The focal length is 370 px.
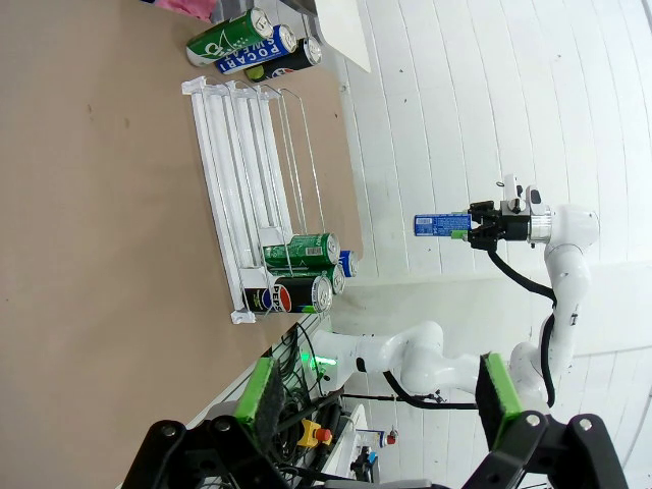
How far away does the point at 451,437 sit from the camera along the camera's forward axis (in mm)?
2100

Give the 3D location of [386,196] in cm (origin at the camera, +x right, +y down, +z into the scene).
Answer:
(34.7, -29.2, 202.6)

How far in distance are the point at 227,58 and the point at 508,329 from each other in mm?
1900

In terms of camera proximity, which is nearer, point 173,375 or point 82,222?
point 82,222

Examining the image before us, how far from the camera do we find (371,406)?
228.3 cm

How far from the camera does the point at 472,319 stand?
6.263ft

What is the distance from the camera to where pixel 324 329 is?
1196 millimetres

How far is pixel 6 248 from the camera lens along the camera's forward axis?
9.93 inches

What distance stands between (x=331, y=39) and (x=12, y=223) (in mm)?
1110

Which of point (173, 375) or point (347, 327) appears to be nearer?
point (173, 375)

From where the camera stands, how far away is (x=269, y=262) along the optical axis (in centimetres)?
62.6

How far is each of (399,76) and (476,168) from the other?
0.643 meters

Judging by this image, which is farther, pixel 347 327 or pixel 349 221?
pixel 347 327

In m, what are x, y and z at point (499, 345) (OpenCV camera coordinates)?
(0.982, 0.545, 1.862)

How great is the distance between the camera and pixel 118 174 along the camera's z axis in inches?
15.06

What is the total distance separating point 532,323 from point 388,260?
904mm

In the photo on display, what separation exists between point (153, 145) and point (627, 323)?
2327mm

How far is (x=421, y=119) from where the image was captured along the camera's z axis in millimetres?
1844

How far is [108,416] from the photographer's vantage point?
1.116 ft

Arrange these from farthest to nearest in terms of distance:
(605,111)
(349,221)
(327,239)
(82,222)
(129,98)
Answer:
(605,111) > (349,221) > (327,239) > (129,98) > (82,222)

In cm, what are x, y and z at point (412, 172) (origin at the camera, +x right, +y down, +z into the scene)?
(47.5, -41.0, 193.4)

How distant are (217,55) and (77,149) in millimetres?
259

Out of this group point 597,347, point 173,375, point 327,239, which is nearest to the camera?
point 173,375
